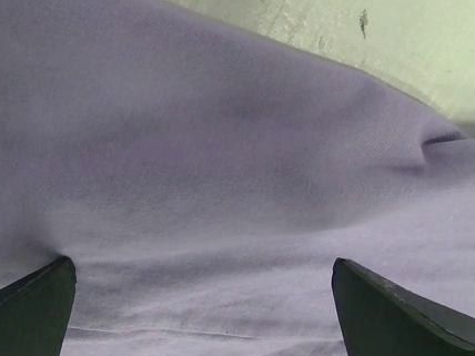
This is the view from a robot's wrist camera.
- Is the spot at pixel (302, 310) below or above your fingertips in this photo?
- below
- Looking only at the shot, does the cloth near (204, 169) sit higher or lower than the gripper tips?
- higher
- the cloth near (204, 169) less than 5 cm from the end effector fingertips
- yep
